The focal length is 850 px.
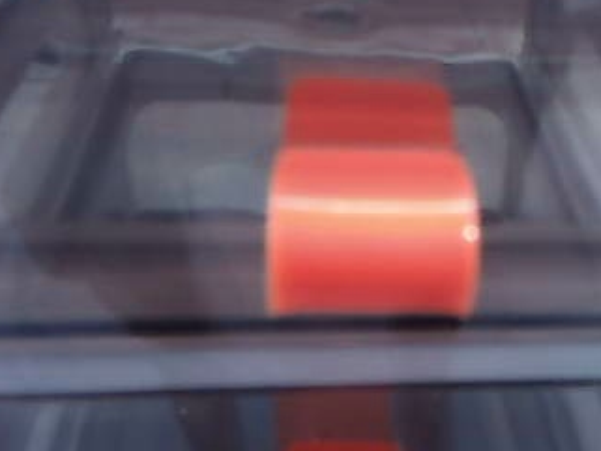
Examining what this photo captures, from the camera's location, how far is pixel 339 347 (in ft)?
0.31

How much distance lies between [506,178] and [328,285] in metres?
0.03

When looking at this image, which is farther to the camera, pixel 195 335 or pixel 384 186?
pixel 195 335

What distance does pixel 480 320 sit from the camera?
0.09m

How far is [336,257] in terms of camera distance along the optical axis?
70mm

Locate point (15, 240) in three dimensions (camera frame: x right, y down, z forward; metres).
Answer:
(-0.027, 0.001, 0.088)

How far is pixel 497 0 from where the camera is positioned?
71mm

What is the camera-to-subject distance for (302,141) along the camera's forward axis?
2.97 inches

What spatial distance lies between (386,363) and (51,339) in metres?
0.04

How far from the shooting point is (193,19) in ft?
0.24

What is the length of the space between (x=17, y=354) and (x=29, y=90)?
0.03 meters

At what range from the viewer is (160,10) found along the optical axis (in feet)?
0.24

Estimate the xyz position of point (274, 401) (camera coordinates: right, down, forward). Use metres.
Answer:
(-0.003, 0.021, 0.101)

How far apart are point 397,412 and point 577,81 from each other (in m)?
0.05

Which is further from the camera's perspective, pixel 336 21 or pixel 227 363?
pixel 227 363

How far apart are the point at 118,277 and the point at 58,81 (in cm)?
2.1

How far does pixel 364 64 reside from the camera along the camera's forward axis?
0.250ft

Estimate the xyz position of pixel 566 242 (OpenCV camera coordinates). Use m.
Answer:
(0.029, 0.002, 0.089)

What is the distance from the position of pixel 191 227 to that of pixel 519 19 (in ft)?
0.12

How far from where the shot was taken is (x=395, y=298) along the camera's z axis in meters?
0.07
